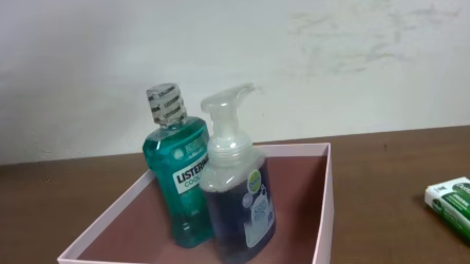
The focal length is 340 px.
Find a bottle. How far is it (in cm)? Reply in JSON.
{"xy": [235, 176], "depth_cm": 32.1}
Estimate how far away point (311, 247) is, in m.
0.372
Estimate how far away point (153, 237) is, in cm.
37.7
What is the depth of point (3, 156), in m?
0.707
